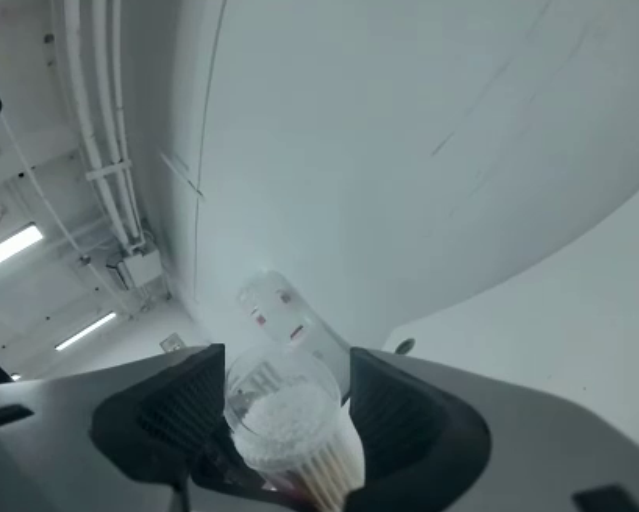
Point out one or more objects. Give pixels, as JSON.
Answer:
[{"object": "white swab heads", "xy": [289, 422]}]

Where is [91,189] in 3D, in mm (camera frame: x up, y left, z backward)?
(661, 2418, -1762)

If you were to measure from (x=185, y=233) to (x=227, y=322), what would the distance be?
1.22 meters

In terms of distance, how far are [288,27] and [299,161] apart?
0.51 meters

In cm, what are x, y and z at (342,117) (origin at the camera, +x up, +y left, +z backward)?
(45.7, -8.8, -70.9)

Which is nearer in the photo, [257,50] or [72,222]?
[257,50]

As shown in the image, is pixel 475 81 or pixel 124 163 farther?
pixel 124 163

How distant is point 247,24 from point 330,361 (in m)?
1.69

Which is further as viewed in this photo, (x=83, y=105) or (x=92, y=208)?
(x=92, y=208)

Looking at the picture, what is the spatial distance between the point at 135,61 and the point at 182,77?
0.90 metres

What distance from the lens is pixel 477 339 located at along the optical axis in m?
0.41

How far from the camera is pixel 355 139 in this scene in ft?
2.39

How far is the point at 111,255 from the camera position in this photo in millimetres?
2386

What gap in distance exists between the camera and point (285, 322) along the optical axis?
1.36 metres

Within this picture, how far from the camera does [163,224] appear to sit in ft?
8.17

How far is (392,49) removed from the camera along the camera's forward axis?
1.666 ft

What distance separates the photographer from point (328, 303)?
1293 millimetres

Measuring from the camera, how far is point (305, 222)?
1074 millimetres
